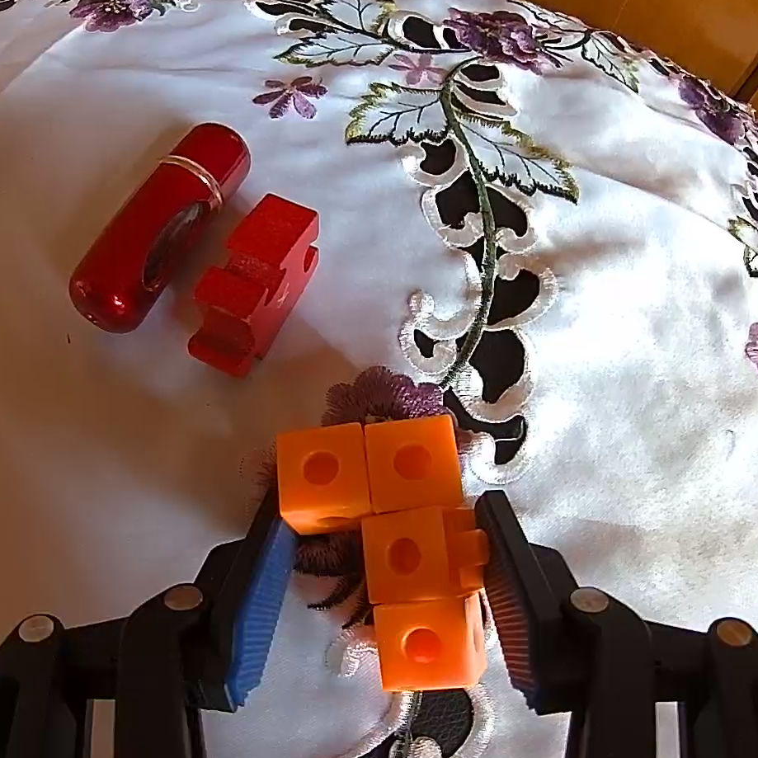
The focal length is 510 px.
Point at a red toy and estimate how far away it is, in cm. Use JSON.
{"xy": [247, 299], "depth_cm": 11.4}
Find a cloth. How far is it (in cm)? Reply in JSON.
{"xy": [562, 239], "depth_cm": 17.5}
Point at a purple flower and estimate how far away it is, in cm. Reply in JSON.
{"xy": [499, 35], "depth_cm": 22.4}
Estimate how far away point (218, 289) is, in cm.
11.4
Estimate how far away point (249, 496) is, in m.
0.123
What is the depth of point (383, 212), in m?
0.166
